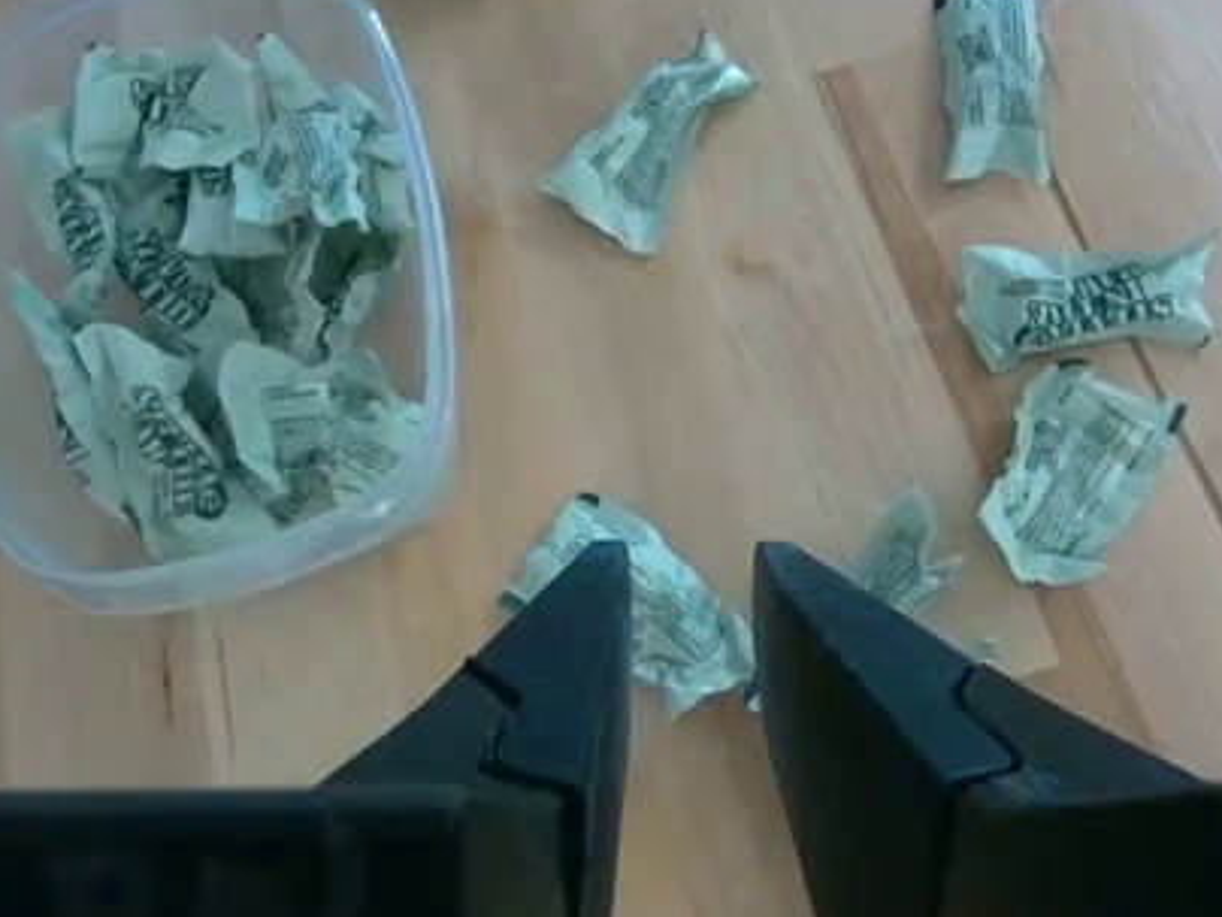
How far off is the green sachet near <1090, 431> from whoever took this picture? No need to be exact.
8 in
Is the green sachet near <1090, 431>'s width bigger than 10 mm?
yes
